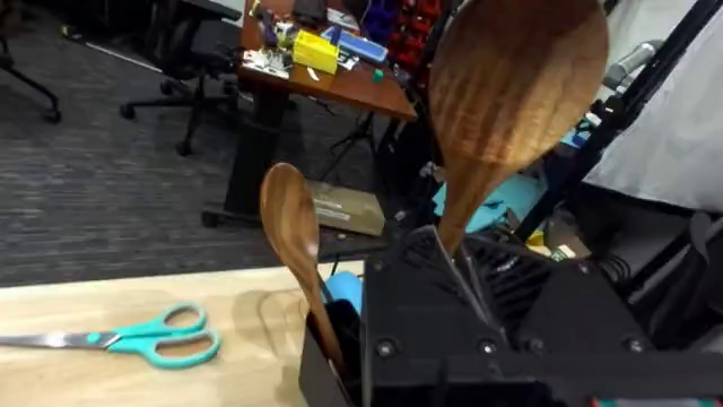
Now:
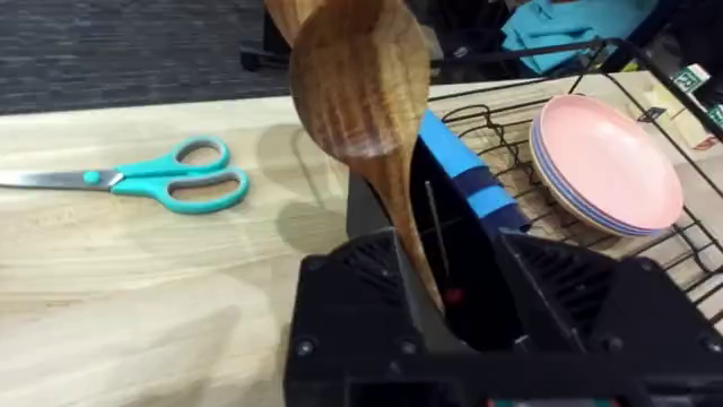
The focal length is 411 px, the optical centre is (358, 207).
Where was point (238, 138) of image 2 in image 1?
[215, 303]
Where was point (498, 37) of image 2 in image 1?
[430, 205]
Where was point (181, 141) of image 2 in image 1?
[169, 307]
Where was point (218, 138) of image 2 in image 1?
[198, 304]
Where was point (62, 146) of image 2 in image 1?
[70, 311]
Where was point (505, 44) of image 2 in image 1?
[436, 211]
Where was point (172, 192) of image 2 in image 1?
[157, 350]
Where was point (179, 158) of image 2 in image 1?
[165, 321]
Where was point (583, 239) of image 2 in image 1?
hidden
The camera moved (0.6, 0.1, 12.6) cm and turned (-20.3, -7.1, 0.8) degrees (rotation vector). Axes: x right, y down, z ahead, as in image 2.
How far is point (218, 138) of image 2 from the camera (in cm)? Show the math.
Same point in image 1: (198, 304)
Lens distortion: small
Without the rotation = (198, 304) rotated by (20.3, 7.1, -0.8) degrees = (257, 157)
Parallax in x = 257 - 218 = 39 px
Pixels from centre = 257 - 358 = -101 px
Depth = (focal length · move right - pixels from centre · move ahead) / parallax = (411 · 0.6 - (-101) · 12.6) / 39 = (246.6 - (-1272.6)) / 39 = 1519.2 / 39 = 39.0 cm
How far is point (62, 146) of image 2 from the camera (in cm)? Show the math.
Same point in image 1: (70, 311)
Lens distortion: small
Without the rotation = (70, 311) rotated by (20.3, 7.1, -0.8) degrees = (147, 164)
Parallax in x = 147 - 62 = 85 px
Pixels from centre = 147 - 358 = -211 px
Depth = (focal length · move right - pixels from centre · move ahead) / parallax = (411 · 0.6 - (-211) · 12.6) / 85 = (246.6 - (-2658.6)) / 85 = 2905.2 / 85 = 34.2 cm
